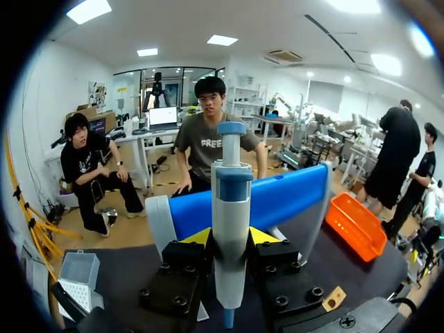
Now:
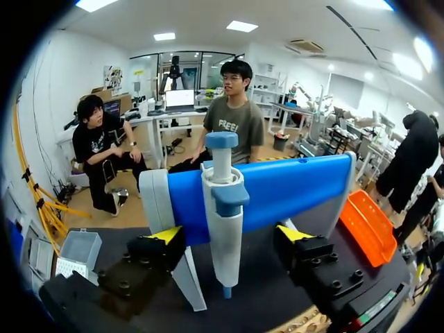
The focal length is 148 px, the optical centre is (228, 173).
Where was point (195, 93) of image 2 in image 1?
[178, 110]
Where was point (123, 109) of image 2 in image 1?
[108, 128]
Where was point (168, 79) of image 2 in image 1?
[151, 96]
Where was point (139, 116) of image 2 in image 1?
[124, 135]
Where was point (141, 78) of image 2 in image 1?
[125, 94]
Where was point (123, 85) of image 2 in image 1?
[107, 102]
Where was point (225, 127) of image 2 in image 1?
[206, 145]
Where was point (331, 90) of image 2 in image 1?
[311, 97]
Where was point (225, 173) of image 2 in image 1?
moved
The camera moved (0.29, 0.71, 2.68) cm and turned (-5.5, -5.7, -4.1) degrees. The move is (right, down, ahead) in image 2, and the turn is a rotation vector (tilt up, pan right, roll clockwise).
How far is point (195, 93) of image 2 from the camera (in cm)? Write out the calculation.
Match in image 1: (178, 110)
Lens distortion: too large to triangulate
Estimated depth ≈ 157.1 cm
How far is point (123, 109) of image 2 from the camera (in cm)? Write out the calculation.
Match in image 1: (108, 128)
Lens distortion: too large to triangulate
Estimated depth ≈ 238.2 cm
